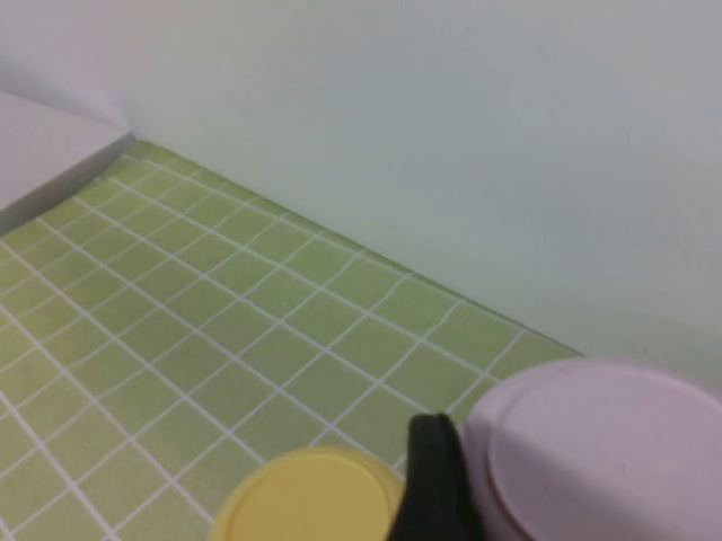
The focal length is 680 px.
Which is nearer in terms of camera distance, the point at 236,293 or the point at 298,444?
the point at 298,444

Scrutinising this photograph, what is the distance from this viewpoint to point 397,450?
0.395 metres

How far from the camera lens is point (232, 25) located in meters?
0.477

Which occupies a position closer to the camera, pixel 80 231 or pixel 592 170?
pixel 592 170

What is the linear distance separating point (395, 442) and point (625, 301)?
0.151 meters

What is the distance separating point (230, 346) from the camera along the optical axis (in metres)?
0.492

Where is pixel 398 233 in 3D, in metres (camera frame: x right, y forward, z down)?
(0.033, 0.495, -0.034)

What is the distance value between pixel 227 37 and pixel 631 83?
12.11 inches

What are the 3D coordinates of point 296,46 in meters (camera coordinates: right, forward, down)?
(-0.037, 0.440, -0.150)

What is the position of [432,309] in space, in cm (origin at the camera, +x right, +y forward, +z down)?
(5.6, 48.2, 2.1)

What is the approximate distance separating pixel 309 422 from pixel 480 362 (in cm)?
11.4

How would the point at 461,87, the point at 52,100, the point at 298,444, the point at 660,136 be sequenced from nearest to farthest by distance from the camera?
the point at 660,136
the point at 461,87
the point at 298,444
the point at 52,100

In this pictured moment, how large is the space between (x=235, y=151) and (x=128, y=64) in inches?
5.83

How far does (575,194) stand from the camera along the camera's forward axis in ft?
1.131

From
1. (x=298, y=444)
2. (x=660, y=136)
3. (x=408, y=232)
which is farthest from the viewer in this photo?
(x=408, y=232)

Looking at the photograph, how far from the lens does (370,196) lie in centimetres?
49.1

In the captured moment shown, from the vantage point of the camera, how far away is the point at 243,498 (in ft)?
0.681

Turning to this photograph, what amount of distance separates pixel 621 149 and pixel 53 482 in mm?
375

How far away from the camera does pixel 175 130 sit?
0.675 metres

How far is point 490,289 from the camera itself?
45.7 cm

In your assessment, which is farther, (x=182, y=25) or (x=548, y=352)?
(x=182, y=25)

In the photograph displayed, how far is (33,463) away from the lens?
0.441m

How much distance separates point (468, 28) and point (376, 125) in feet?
0.372
